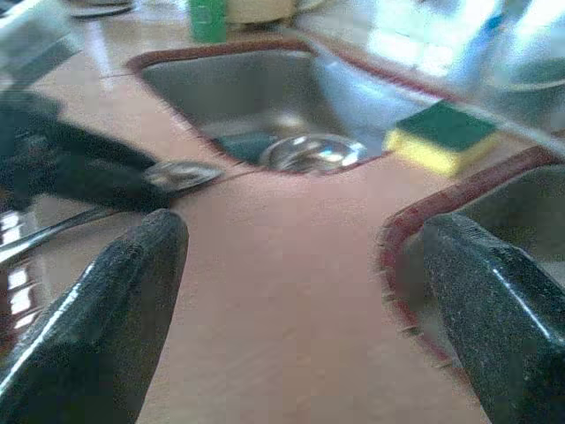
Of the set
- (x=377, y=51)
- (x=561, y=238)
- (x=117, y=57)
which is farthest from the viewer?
(x=377, y=51)

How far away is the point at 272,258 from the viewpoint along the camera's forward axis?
21.3 cm

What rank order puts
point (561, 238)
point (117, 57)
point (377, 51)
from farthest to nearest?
point (377, 51) > point (117, 57) > point (561, 238)

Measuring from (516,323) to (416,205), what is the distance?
8.39 inches

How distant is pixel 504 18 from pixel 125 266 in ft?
1.594

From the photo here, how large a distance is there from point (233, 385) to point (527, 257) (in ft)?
0.413

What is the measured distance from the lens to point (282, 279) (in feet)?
0.656

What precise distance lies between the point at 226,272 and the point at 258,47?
0.544 m

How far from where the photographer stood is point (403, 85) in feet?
1.647

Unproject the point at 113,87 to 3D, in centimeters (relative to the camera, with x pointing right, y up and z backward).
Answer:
(-20.3, 14.5, -42.3)

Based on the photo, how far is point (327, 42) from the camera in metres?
0.662

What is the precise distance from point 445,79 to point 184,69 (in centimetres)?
39.3

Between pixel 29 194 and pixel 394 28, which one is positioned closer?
pixel 29 194

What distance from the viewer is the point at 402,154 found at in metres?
0.324

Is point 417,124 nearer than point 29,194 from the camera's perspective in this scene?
No

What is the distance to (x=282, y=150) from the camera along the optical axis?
1.612 feet

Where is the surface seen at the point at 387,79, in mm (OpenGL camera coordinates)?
(154, 189, -520)

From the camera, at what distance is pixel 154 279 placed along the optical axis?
0.245 feet

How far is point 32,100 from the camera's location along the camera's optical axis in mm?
190

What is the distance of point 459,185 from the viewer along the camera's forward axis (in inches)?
11.44

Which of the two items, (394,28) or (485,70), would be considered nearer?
(485,70)

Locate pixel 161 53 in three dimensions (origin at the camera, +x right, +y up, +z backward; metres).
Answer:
(-0.190, 0.244, -0.555)

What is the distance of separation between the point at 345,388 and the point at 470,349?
0.297ft
